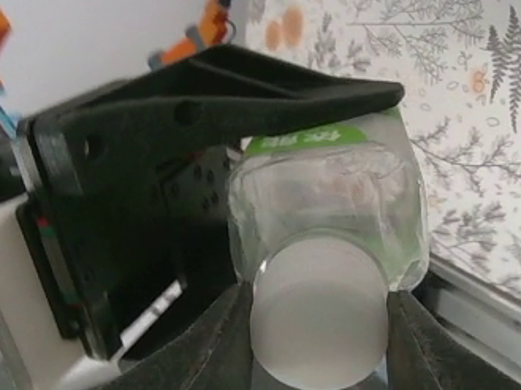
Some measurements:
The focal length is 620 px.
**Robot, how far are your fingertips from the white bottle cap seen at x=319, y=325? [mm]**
From the fingertips, the distance to the white bottle cap seen at x=319, y=325 comes to 10 mm.

